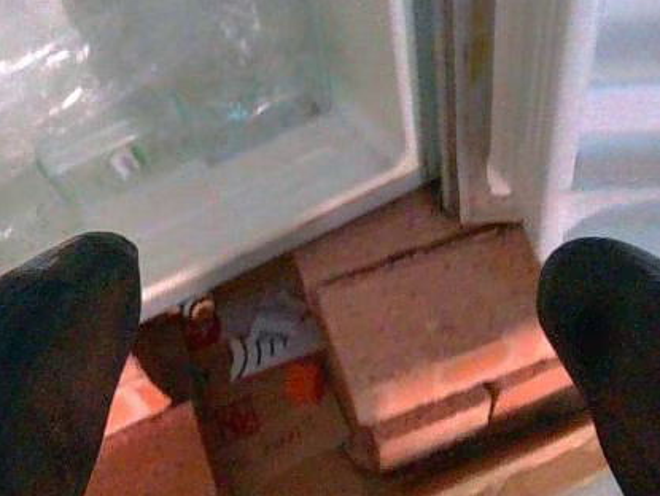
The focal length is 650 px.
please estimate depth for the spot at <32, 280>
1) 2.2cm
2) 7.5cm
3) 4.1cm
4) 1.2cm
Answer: 2) 7.5cm
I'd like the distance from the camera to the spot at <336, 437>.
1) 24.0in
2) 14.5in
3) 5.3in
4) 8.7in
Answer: 1) 24.0in
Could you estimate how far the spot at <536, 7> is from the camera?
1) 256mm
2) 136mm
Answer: 1) 256mm
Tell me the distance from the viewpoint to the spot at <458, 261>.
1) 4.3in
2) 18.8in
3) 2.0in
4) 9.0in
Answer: 2) 18.8in
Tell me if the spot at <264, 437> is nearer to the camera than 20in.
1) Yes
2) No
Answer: 2) No
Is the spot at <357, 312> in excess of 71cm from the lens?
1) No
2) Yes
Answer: 1) No
